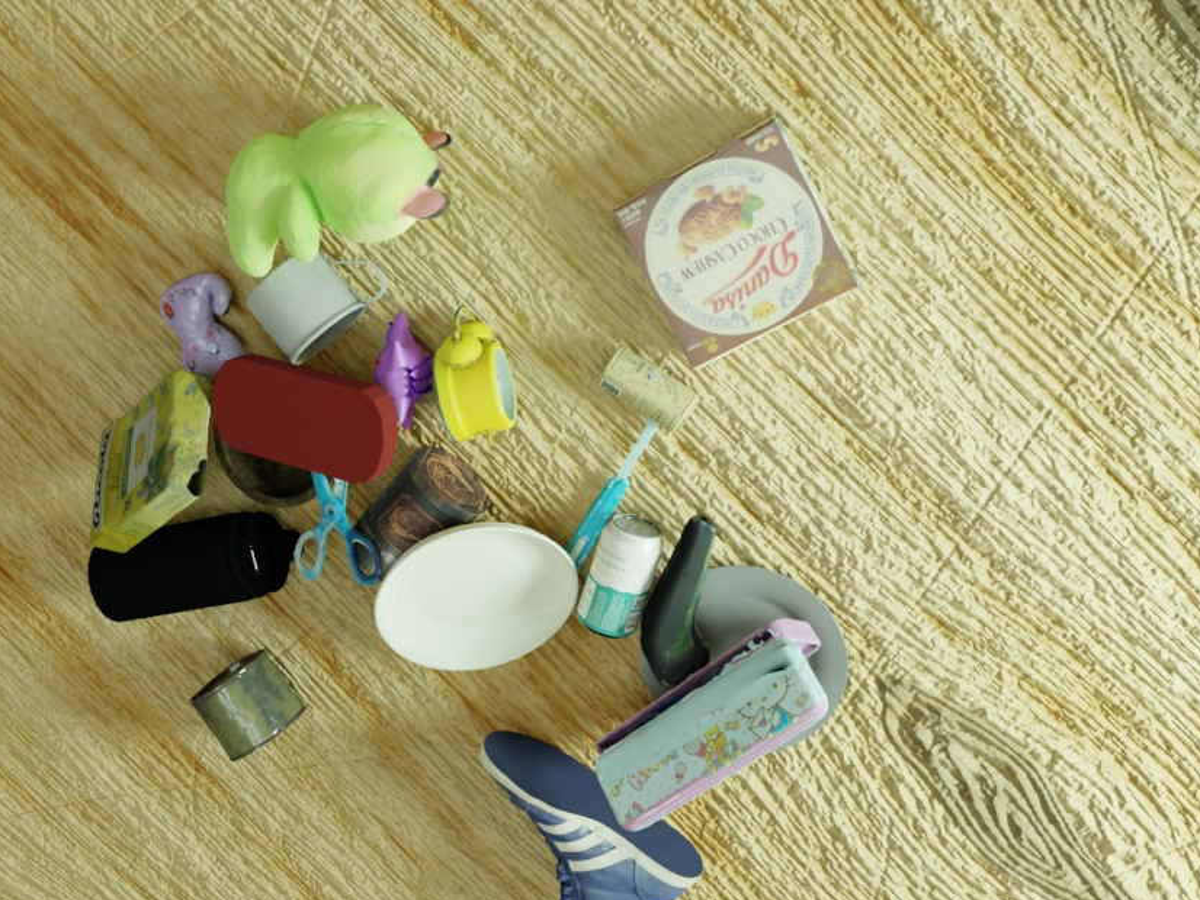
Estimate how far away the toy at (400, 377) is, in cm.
114.6
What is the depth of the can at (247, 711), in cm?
131.0
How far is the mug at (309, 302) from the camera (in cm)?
115.4
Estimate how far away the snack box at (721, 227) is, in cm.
104.5
